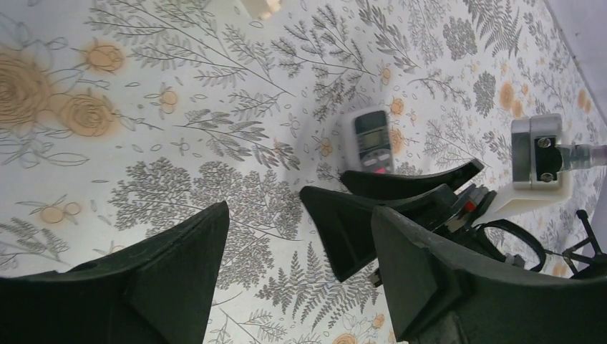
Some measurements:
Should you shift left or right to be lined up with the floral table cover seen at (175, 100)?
Relative to my fingers, the floral table cover seen at (175, 100) is on my left.
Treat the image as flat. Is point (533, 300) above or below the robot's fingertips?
Point (533, 300) appears below the robot's fingertips in the image.
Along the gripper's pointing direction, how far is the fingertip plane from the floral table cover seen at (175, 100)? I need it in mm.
Along where the gripper points, the separation between its tips and the floral table cover seen at (175, 100) is 103 mm.
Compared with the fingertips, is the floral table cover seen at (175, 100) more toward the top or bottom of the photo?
The floral table cover seen at (175, 100) is closer to the top edge than the fingertips.
